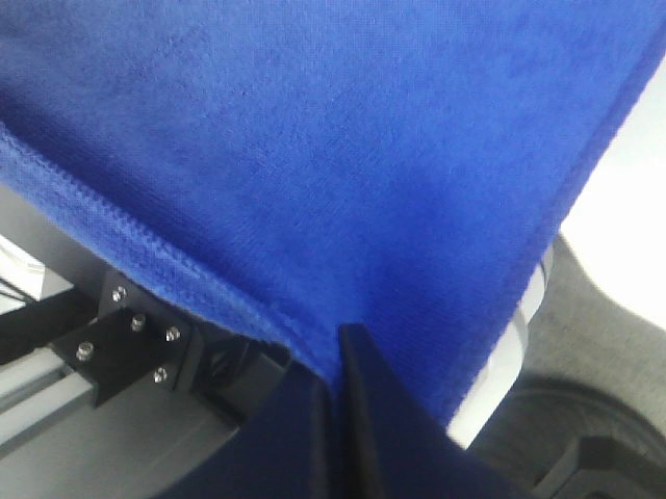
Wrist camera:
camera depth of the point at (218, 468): 6.7 cm.
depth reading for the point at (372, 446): 7.3 cm.
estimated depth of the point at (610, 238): 23.6 cm.
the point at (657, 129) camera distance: 21.2 cm.
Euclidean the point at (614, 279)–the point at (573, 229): 2.9 cm.
